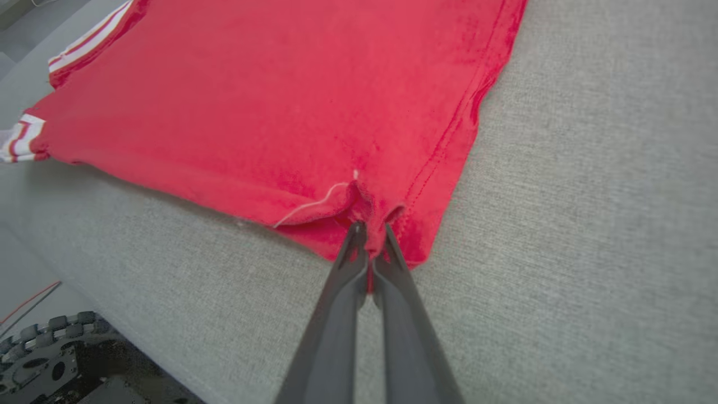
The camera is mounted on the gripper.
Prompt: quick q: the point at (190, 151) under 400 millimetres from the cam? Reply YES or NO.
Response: YES

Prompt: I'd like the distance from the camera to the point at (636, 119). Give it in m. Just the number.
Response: 0.146

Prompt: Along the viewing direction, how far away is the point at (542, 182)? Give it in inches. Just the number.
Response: 5.6

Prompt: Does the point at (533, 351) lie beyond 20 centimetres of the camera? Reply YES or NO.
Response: NO

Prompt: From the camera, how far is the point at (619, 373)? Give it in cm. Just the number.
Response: 10.9

